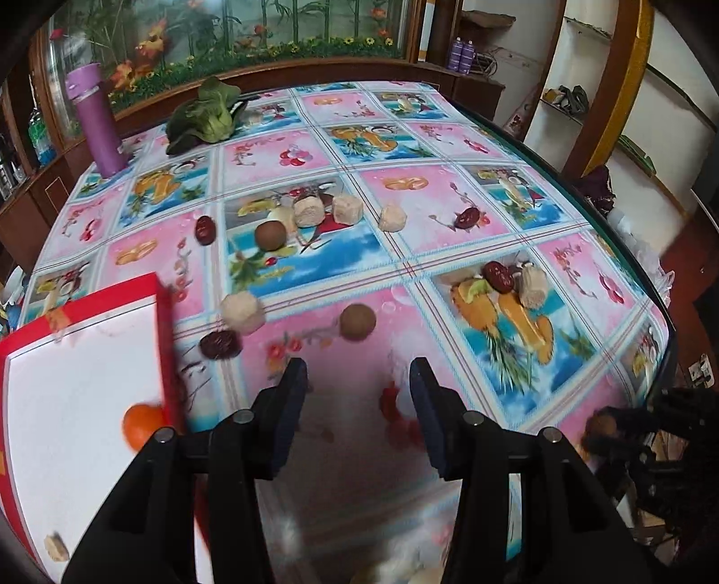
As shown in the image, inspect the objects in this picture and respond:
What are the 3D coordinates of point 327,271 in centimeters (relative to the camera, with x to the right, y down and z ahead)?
(-2.1, -1.8, 20.3)

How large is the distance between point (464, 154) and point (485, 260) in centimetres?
21.4

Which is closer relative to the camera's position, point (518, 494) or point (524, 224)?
point (518, 494)

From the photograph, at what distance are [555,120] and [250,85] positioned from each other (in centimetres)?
141.7

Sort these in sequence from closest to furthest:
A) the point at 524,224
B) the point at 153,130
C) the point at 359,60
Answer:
the point at 524,224
the point at 153,130
the point at 359,60

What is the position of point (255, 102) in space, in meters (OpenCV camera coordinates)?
(-0.190, -0.364, 0.401)

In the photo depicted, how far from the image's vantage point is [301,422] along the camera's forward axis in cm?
14.1

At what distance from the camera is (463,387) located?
158 mm

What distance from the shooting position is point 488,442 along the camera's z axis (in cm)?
6.3

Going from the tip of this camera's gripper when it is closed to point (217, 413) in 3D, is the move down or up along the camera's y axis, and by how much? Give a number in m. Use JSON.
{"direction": "down", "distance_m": 0.035}

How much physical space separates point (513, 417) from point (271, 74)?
1320 mm

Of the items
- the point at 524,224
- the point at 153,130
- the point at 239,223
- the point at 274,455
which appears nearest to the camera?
the point at 274,455

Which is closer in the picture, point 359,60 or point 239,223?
point 239,223

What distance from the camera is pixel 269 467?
0.203 feet

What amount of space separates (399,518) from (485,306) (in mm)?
158

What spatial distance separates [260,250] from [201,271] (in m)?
0.05

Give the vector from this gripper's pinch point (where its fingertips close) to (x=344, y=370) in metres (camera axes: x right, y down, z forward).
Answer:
(-0.007, 0.010, 0.031)

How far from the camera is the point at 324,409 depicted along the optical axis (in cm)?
14.7

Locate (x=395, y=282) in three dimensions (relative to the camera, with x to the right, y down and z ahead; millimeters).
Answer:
(28, -10, 201)

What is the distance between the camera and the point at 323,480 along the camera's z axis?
123 mm

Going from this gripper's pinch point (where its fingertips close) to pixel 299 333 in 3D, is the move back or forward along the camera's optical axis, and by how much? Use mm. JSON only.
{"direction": "forward", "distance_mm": 42}

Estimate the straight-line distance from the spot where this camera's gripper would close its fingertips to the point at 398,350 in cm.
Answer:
4.8

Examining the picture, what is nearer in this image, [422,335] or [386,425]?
[386,425]

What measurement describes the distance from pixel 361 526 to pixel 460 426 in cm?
9.4

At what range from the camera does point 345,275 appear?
201mm

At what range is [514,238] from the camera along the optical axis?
0.24 meters

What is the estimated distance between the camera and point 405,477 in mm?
126
